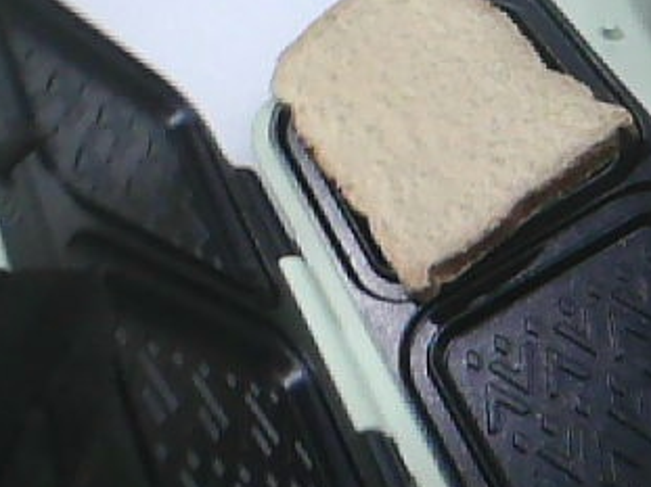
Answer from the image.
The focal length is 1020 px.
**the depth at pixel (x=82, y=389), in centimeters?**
10.2 centimeters.

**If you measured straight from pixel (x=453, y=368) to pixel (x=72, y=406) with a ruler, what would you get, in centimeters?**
Close to 29.2 centimeters.

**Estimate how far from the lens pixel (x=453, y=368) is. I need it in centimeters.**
38.0 centimeters or so.

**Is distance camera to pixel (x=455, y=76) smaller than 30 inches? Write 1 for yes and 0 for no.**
1

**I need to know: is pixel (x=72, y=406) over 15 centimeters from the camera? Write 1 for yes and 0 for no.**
0

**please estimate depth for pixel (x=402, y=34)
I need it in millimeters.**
Roughly 425 millimeters from the viewpoint.

